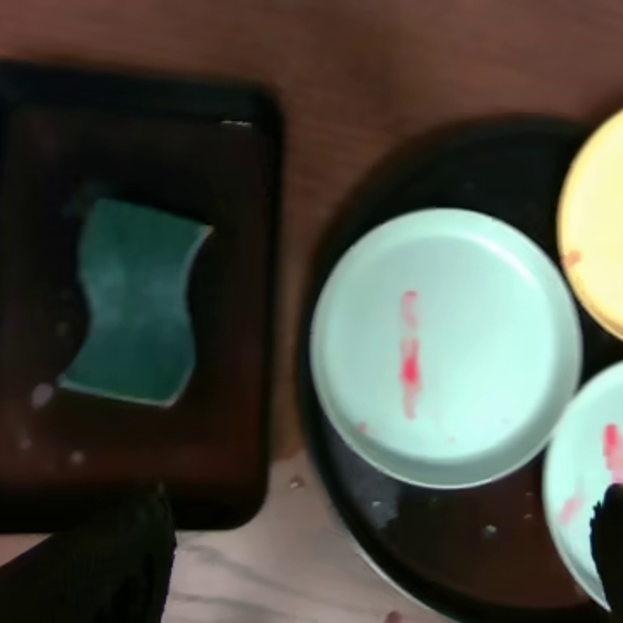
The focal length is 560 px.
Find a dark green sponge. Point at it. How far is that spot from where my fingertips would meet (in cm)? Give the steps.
Where the fingertips would meet: pixel (380, 511), depth: about 9.5 cm
Dark green sponge: pixel (135, 301), depth: about 33.5 cm
Forward = object depth - fingertip depth = 33.5 - 9.5 = 24.0 cm
Right of the fingertips: about -14.9 cm
Down from the fingertips: about -4.0 cm
Distance = sqrt(forward^2 + right^2 + down^2) = sqrt(24.0^2 + (-14.9)^2 + (-4.0)^2) = 28.5 cm
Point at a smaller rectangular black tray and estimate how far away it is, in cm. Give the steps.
Position in the image: (2, 158)
Opposite edges: (90, 508), (130, 74)
Apparent size = sqrt((130 - 90)^2 + (508 - 74)^2) = 436 px
Actual size: about 26.7 cm
Distance from the camera = focal length * actual size / apparent size = 560 * 26.7 / 436 = 34.3 cm
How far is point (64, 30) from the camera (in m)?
0.367
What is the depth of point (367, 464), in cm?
37.5
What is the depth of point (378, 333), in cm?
38.2
